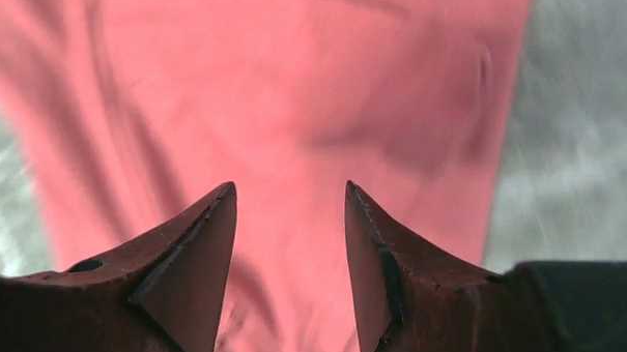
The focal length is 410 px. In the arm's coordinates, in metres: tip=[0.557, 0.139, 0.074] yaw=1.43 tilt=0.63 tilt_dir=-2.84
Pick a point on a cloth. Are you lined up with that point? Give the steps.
Cloth: pixel (174, 46)
Where the gripper would land if it went straight down: (321, 154)
Error right in the image ≈ -0.070 m
Error up in the image ≈ 0.048 m
Image right, in the arm's axes = (cos(yaw), sin(yaw)) = (cos(1.43), sin(1.43)) = (0.140, 0.990)
Image up, in the arm's axes = (-sin(yaw), cos(yaw)) = (-0.990, 0.140)
Move = error right × image right + error up × image up = -0.070 × (0.140, 0.990) + 0.048 × (-0.990, 0.140) = (-0.057, -0.063) m
New position = tip + move = (0.557, 0.139) + (-0.057, -0.063) = (0.500, 0.076) m
Distance to move = √((-0.057)² + (-0.063)²) = 0.085 m
Lined up (within 0.02 m)? 0.085 ≥ 0.02, so no
